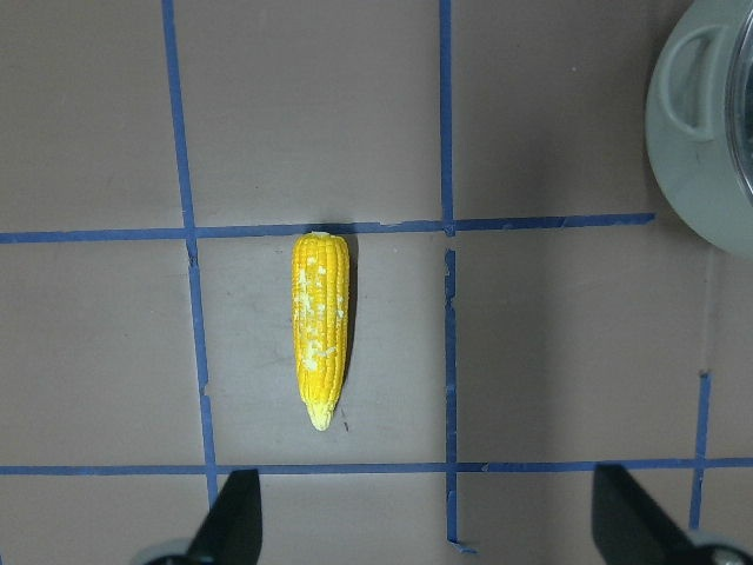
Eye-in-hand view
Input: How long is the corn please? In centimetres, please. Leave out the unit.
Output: 18.3
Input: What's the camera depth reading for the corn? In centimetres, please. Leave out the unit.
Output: 45.6
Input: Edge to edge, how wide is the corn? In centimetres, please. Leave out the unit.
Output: 4.6
